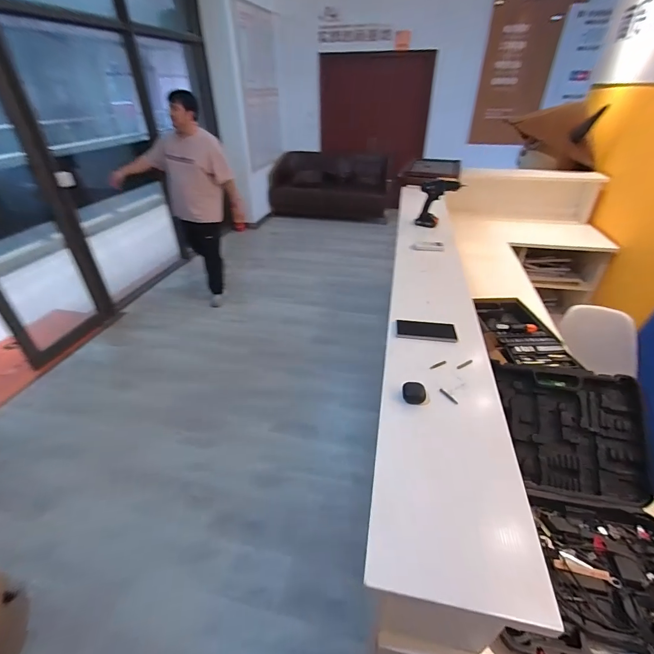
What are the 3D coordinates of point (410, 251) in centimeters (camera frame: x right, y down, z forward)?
(33.1, -29.9, 137.8)

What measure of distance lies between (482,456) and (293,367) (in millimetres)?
1538

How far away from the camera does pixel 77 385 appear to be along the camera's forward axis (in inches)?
78.63

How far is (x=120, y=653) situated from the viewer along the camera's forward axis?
1.24 m

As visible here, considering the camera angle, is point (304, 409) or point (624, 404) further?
point (304, 409)

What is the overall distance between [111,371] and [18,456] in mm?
636

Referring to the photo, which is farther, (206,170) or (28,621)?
(206,170)

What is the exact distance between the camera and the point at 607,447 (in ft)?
3.06

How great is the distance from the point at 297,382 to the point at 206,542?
89.9 centimetres

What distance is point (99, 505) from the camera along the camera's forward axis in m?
1.48

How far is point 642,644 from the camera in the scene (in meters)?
0.64

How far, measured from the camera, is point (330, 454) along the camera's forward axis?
1.93m

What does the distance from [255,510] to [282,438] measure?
0.37 m

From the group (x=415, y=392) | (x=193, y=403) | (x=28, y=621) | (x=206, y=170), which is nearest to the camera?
(x=415, y=392)

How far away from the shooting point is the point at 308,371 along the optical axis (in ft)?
6.93

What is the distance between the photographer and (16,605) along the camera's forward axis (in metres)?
1.22

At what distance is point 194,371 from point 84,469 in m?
0.67

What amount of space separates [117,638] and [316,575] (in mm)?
782

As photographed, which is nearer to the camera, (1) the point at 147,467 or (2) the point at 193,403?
(1) the point at 147,467

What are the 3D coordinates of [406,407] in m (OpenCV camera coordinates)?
(0.171, 0.172, 0.745)

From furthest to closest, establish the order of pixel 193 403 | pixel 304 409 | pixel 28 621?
pixel 304 409, pixel 193 403, pixel 28 621

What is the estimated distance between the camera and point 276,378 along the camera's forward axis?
6.799ft

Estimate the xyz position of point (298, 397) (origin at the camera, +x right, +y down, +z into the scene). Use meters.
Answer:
(-0.166, 0.418, 2.052)
